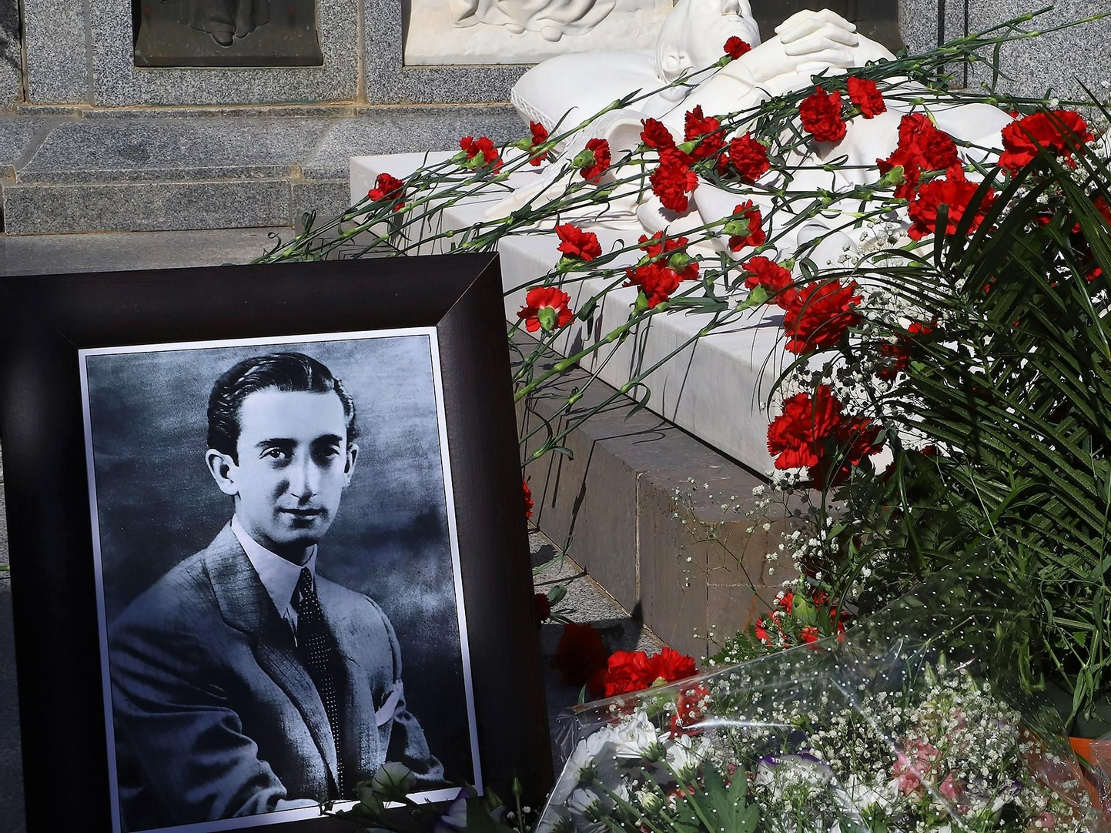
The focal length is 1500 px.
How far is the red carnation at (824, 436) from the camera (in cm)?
190.5
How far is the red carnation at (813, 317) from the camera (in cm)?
185.1
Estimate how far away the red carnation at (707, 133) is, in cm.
364.3
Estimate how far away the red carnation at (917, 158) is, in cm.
264.1
